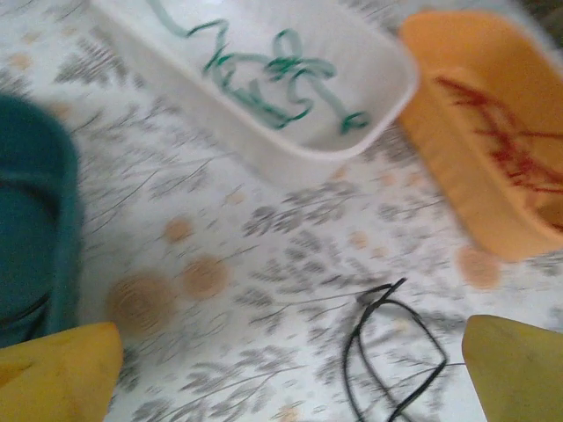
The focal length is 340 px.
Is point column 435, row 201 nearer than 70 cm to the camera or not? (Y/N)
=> Y
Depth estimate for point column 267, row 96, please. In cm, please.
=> Approximately 30.7 cm.
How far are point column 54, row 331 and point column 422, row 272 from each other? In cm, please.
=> approx 23.9 cm
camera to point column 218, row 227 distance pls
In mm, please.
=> Estimated at 243 mm.
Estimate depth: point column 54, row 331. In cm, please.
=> Roughly 13.7 cm.
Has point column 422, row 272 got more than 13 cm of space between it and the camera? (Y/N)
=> Y
